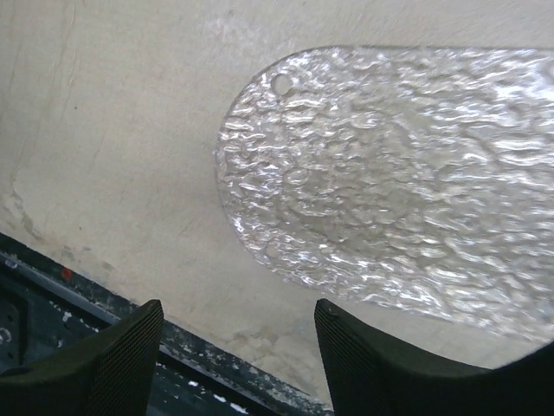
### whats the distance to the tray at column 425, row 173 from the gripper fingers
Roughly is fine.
10 centimeters from the fingertips.

